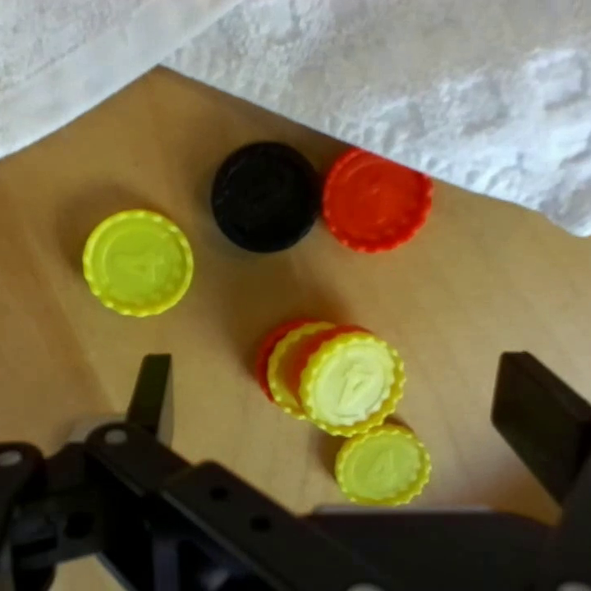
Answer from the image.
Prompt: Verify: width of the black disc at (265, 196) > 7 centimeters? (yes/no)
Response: No.

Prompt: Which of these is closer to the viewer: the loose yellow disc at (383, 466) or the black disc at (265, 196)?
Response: The black disc is closer.

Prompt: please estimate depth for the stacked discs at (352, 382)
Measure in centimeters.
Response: Looks like 17.3 centimeters.

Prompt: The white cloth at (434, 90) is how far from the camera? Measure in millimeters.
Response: Close to 150 millimeters.

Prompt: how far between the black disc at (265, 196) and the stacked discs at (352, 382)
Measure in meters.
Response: Somewhere around 0.059 meters.

